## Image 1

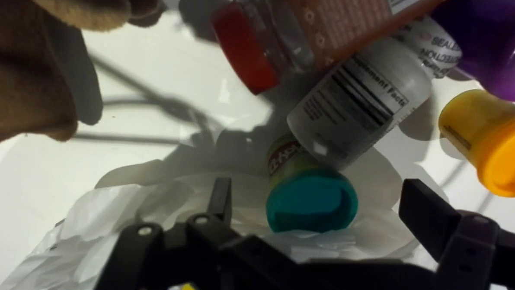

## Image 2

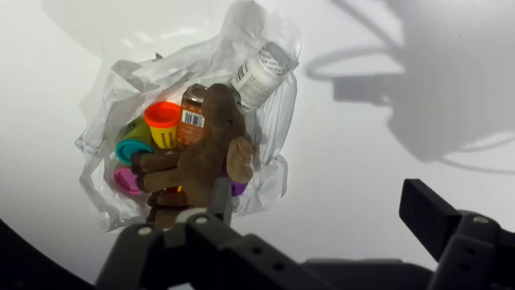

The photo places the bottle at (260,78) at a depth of 380 mm.
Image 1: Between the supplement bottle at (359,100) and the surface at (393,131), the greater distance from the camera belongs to the surface at (393,131).
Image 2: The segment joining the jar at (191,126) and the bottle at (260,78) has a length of 116 mm.
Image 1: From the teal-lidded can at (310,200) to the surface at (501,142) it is 104 mm.
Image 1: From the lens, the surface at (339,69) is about 160 mm away.
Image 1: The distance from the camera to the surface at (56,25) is 160 mm.
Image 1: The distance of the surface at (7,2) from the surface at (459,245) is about 172 mm.
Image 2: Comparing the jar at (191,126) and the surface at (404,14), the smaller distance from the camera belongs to the surface at (404,14).
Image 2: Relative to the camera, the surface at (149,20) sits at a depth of 398 mm.
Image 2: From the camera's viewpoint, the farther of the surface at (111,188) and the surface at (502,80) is the surface at (111,188).
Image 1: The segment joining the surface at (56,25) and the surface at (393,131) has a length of 209 mm.
